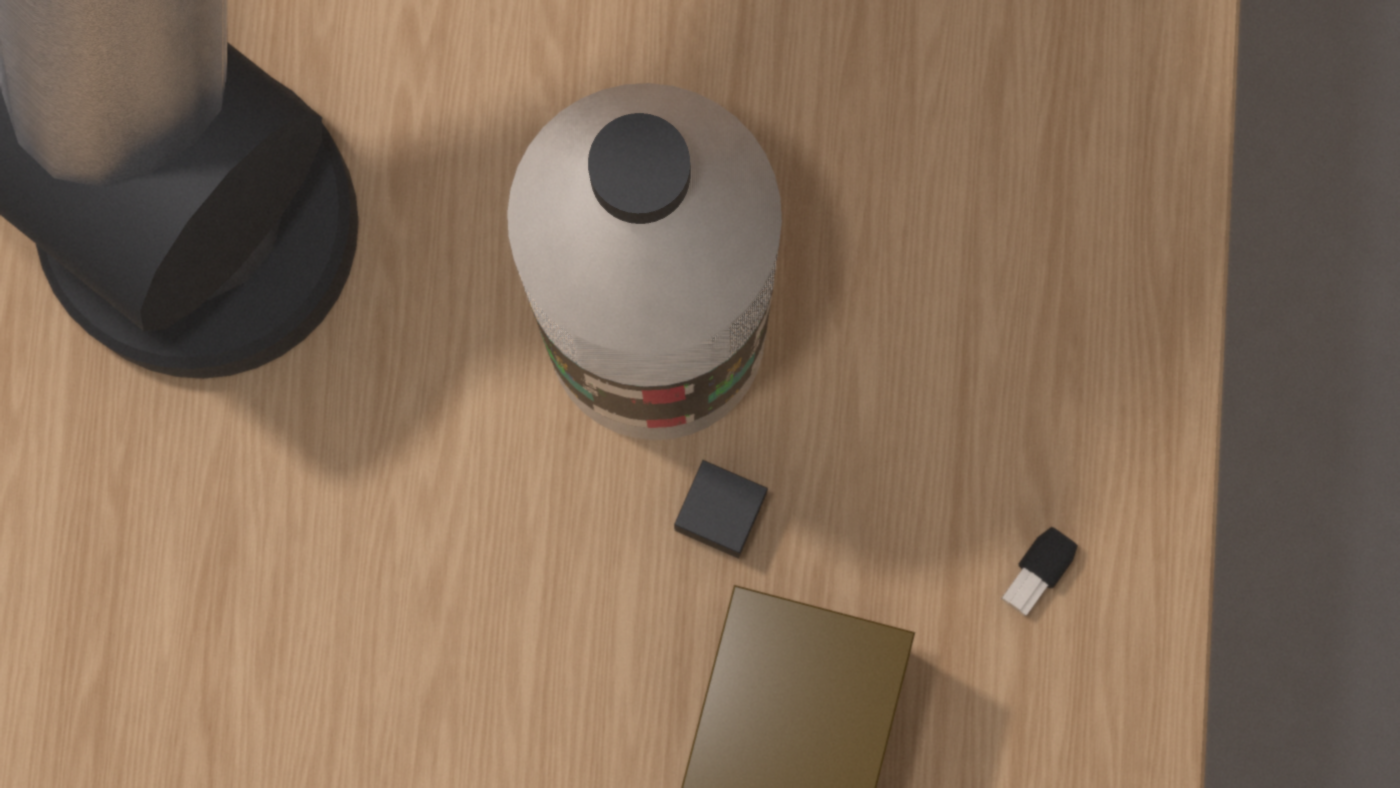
how far away is the point at (9, 233) from the camera in this shot
(in centimeters) No need to be exact. 112 cm
how far the bottle located at (648, 255) from the plug located at (1040, 569)
(in centimeters) No need to be exact. 31 cm
From where this photo was taken, how far away is the plug located at (1040, 569), in centimeters? No need to be exact. 109 cm
Measure the point at (794, 615) to the block located at (720, 509), straight line. (in centimeters) No need to be exact. 8 cm
Guess how far the block located at (720, 509) is from the lens. (in centimeters) No need to be exact. 108 cm
Looking at this photo, would you say the bottle located at (648, 255) is nearer to the camera than the point at (794, 615)? (Y/N) Y
